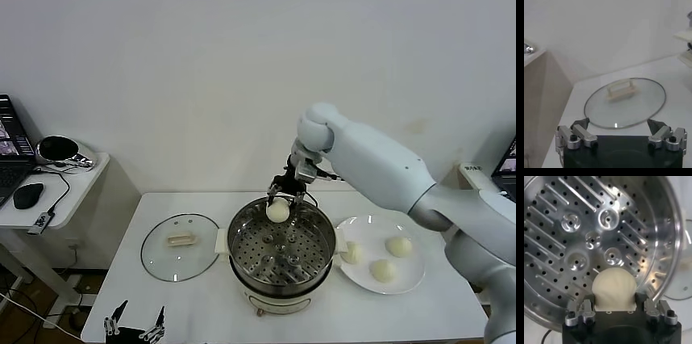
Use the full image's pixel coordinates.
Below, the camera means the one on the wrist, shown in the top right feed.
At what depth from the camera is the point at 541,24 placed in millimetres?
656

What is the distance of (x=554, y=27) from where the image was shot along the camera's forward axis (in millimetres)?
660

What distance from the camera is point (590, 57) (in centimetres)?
72.6

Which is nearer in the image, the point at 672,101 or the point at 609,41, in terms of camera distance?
the point at 672,101

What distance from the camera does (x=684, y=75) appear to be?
54.1cm

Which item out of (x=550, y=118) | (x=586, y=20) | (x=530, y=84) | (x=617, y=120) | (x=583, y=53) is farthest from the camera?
(x=550, y=118)

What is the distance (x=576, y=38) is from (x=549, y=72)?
0.225 m

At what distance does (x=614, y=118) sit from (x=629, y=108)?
58 mm

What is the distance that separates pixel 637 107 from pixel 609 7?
43.4cm

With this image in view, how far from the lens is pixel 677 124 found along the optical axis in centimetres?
35.6

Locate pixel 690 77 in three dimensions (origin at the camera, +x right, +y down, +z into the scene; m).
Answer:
(0.288, -0.022, 0.513)

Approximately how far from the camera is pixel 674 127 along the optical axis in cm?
35.2

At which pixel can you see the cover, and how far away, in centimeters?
(625, 102), 49.5 centimeters

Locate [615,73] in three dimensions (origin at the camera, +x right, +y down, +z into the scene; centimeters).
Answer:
(3.7, -5.2, 72.9)

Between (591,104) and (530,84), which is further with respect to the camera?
(530,84)

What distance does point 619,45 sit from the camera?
700 millimetres

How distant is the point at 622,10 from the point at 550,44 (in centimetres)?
35.3

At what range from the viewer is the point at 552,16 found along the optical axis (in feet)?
2.103
